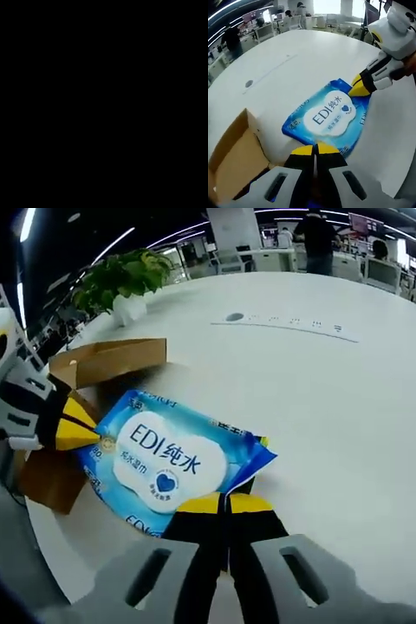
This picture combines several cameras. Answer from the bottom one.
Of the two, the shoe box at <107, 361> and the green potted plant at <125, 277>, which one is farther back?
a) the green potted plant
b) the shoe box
a
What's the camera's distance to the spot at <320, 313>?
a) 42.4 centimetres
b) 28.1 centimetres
b
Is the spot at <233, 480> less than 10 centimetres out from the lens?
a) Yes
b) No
b
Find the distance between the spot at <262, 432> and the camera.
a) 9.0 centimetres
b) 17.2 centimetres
b
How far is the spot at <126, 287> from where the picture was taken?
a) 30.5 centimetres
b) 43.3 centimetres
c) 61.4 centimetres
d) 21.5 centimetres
b
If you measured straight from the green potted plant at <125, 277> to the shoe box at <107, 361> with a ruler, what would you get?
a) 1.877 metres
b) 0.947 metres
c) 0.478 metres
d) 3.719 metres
c
